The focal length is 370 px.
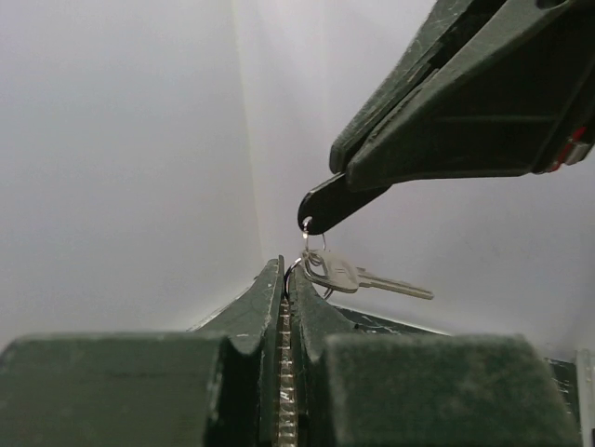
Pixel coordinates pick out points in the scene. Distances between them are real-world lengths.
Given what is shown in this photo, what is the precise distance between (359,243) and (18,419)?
837 mm

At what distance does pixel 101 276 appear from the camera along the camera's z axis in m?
0.683

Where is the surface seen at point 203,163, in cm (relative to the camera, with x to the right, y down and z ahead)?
(-20.2, -14.4, 84.0)

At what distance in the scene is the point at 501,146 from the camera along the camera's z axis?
0.139m

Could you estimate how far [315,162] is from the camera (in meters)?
0.833

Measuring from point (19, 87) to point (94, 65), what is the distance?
4.84 inches

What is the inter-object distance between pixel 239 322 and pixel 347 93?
716mm

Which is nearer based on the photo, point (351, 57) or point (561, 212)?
point (561, 212)

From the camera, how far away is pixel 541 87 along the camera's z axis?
0.126 meters

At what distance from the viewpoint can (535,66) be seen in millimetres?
123

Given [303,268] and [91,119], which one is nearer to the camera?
[303,268]

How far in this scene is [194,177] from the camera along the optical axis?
2.716ft

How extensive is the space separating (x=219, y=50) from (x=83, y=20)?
0.945ft

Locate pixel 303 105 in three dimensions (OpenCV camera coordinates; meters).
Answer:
(0.028, -0.263, 0.796)

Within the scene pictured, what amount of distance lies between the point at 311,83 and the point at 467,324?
23.86 inches

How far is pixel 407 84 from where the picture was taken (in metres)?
0.125

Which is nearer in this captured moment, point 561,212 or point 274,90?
point 561,212

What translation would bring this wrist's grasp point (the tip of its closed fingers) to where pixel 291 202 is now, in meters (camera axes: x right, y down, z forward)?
(0.004, -0.078, 0.771)

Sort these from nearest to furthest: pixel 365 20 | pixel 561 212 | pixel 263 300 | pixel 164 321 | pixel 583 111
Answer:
pixel 263 300 < pixel 583 111 < pixel 561 212 < pixel 365 20 < pixel 164 321

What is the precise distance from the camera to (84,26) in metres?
0.599

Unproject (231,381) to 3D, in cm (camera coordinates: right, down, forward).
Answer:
(-0.7, 1.8, 4.2)

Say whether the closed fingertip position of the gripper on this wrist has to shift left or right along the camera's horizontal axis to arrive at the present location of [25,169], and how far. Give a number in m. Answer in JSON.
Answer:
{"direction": "left", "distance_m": 0.414}

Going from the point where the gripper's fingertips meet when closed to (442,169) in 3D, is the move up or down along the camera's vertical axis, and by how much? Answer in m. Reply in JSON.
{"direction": "up", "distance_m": 0.040}

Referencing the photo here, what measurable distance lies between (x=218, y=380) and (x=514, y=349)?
1.12 inches

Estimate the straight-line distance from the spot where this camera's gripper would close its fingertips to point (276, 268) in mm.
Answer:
17

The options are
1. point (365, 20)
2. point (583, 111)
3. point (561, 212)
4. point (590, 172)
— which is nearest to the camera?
point (583, 111)

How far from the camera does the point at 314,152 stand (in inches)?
32.47
